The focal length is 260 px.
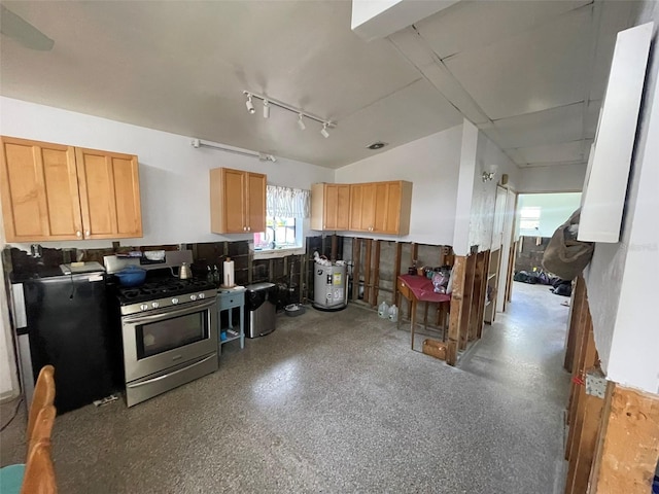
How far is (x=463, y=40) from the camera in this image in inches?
68.6

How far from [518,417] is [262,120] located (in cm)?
402

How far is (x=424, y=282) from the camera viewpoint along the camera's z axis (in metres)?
3.78

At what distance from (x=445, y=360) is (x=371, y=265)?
2.17m

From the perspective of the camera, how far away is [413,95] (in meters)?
2.81

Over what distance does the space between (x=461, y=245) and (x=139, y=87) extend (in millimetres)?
3603

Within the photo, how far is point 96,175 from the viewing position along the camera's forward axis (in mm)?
2434

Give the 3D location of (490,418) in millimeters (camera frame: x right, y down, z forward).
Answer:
(1462, 1556, 2379)

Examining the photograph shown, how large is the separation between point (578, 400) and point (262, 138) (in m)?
4.06

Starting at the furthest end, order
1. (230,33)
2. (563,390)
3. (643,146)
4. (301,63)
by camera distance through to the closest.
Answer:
(563,390) > (301,63) > (230,33) > (643,146)

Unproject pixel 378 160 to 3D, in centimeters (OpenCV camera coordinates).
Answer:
(88, -157, 473)

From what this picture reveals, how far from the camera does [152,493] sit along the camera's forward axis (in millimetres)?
1667

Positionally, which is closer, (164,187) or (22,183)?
(22,183)

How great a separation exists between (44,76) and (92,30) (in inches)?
30.9

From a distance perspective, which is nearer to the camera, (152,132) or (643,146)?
(643,146)

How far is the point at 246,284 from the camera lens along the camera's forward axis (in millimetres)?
4125

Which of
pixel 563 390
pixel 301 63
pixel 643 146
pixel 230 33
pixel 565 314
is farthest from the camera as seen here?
pixel 565 314

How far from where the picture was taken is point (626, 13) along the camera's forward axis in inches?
55.3

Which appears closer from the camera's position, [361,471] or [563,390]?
[361,471]

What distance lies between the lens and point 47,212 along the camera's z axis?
222 centimetres

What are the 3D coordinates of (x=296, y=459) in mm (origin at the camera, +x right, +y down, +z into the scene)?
(-246, 1562, 1926)

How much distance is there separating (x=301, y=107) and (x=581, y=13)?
2.23 m

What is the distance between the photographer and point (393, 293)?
4.77 meters
